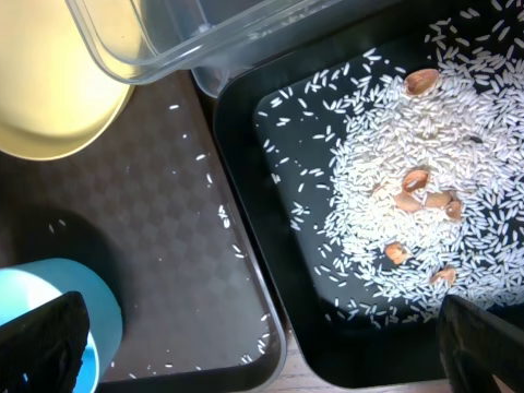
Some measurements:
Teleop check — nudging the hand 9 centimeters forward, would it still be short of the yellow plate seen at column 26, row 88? yes
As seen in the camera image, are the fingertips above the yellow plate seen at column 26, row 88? no
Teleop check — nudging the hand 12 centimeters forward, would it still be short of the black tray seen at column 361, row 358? no
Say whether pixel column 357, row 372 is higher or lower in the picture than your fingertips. lower
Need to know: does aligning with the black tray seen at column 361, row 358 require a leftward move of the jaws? no
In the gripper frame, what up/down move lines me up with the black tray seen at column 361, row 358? 11.3 centimeters down
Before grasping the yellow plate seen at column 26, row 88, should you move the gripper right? no
